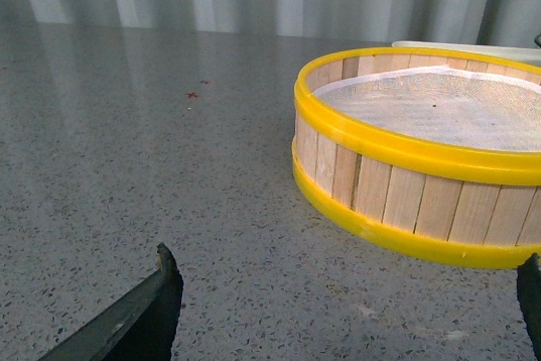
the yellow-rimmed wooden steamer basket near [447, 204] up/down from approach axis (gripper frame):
down by 3.5 cm
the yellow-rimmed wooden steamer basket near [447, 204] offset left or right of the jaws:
right by 6.0 cm
